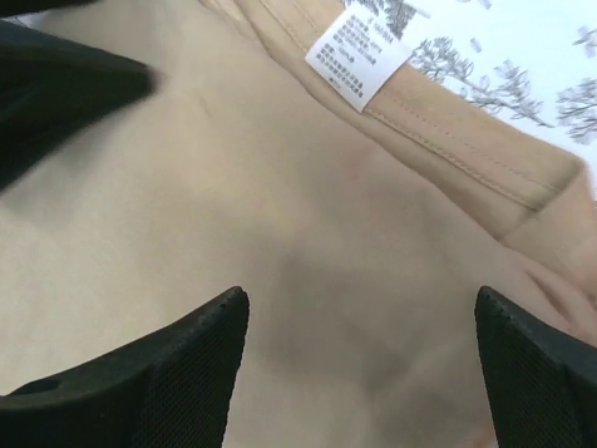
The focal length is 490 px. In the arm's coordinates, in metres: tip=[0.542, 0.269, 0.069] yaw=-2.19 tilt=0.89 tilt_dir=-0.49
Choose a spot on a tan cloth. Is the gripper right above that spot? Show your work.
Tan cloth: at (359, 227)
Spot straight below the gripper: (370, 290)
Gap right in the picture ≈ -0.004 m
Gap up in the picture ≈ 0.022 m
Picture right, in the arm's axes = (cos(yaw), sin(yaw)) = (cos(-2.19), sin(-2.19)) = (-0.580, -0.814)
Picture up, in the arm's axes = (-sin(yaw), cos(yaw)) = (0.814, -0.580)
Move = gap right * picture right + gap up * picture up = -0.004 * (-0.580, -0.814) + 0.022 * (0.814, -0.580) = (0.020, -0.010) m
Goal = tip + move = (0.542, 0.269) + (0.020, -0.010) = (0.562, 0.259) m
Length of the move = sqrt(0.020^2 + (-0.010)^2) = 0.022 m
Lined up (within 0.02 m)? 0.022 >= 0.02, so no
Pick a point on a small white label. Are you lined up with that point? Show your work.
Small white label: at (356, 55)
Spot straight below the gripper: (370, 290)
Gap right in the picture ≈ -0.009 m
Gap up in the picture ≈ 0.090 m
Picture right, in the arm's axes = (cos(yaw), sin(yaw)) = (cos(-2.19), sin(-2.19)) = (-0.580, -0.814)
Picture up, in the arm's axes = (-sin(yaw), cos(yaw)) = (0.814, -0.580)
Move = gap right * picture right + gap up * picture up = -0.009 * (-0.580, -0.814) + 0.090 * (0.814, -0.580) = (0.078, -0.045) m
Goal = tip + move = (0.542, 0.269) + (0.078, -0.045) = (0.620, 0.224) m
Length of the move = sqrt(0.078^2 + (-0.045)^2) = 0.090 m
Lined up (within 0.02 m)? 0.090 >= 0.02, so no
